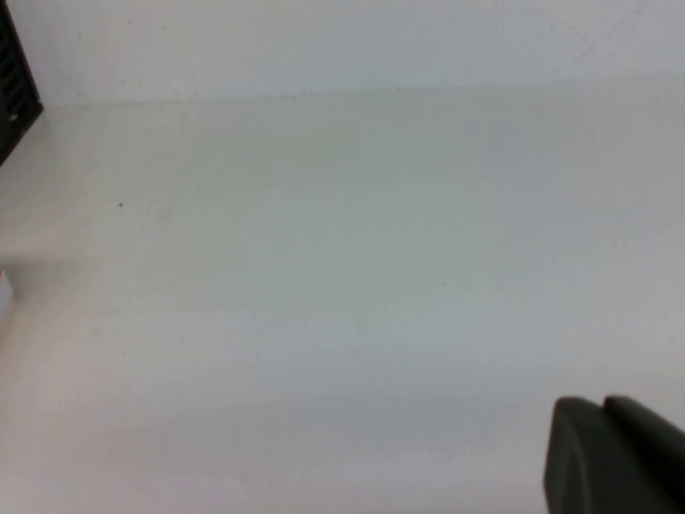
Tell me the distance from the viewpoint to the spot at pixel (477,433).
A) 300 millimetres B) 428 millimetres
A)
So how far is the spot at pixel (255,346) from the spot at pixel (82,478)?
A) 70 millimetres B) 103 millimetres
B)
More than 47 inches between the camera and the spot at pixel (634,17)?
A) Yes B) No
B)
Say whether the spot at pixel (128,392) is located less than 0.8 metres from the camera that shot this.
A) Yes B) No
A)
